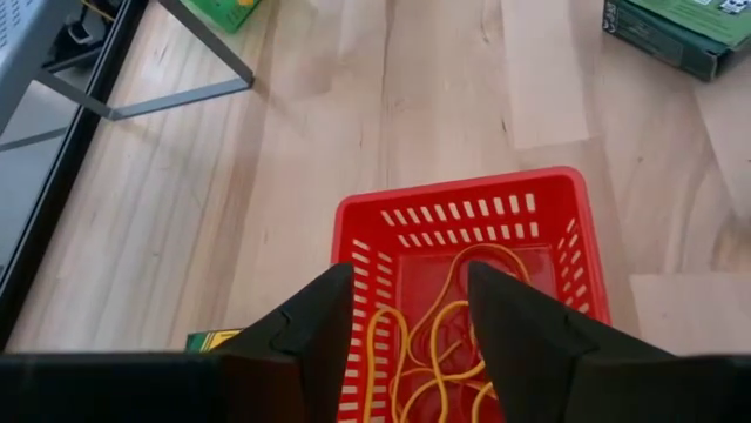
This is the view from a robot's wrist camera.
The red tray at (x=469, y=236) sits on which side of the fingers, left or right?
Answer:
right
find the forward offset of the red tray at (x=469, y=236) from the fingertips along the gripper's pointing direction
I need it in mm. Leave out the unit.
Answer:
91
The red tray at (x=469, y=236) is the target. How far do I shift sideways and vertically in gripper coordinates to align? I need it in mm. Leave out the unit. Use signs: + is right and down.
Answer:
38, 25
